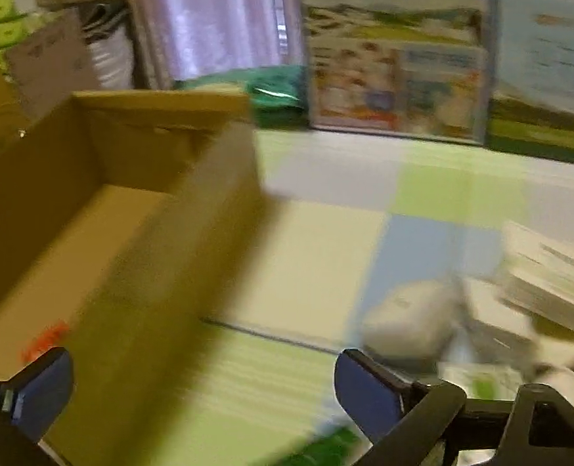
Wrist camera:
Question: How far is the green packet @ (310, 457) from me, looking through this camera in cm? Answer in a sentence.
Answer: The z-distance from the camera to the green packet @ (310, 457) is 27.4 centimetres.

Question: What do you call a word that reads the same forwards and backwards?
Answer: A palindrome

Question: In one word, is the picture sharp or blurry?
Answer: Blurry

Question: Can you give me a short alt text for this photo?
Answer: A blurry view of an open box on a table, with assorted small items to the right and black gripper parts along the bottom edge.

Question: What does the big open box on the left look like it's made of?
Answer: Brown cardboard

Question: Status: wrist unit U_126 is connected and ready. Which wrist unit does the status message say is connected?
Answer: The connected wrist unit is U_126.

